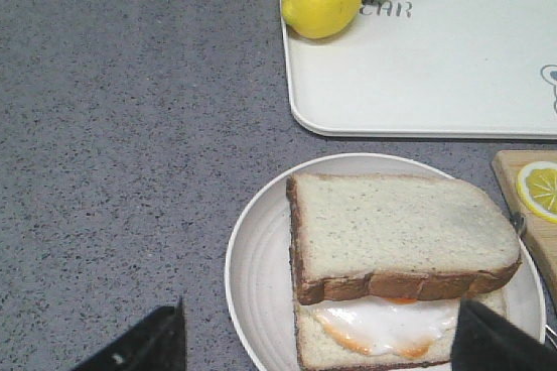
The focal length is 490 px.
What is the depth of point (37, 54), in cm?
42.5
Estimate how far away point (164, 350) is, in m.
0.09
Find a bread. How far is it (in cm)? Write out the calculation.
Pixel: (387, 236)
Edge pixels: (291, 239), (514, 232)
Size in pixels = sqrt((514 - 291)^2 + (239 - 232)^2) = 223 px
Physical size: about 14.3 cm
Depth = focal length * physical size / size in pixels = 490 * 14.3 / 223 = 31.4 cm
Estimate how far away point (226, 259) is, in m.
0.30
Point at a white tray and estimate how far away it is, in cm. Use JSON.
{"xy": [458, 68], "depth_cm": 48.7}
